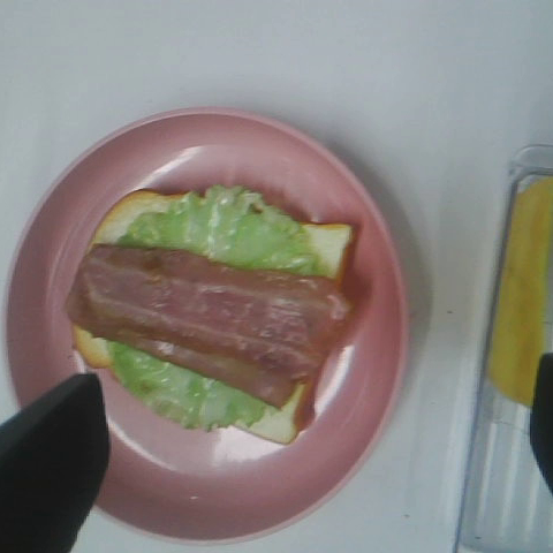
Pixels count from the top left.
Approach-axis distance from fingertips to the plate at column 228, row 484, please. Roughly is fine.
about 14 centimeters
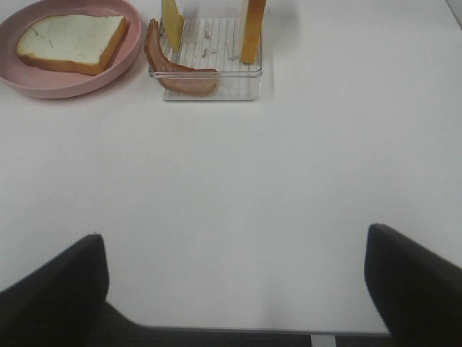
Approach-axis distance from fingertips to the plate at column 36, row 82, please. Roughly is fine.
about 37 centimeters
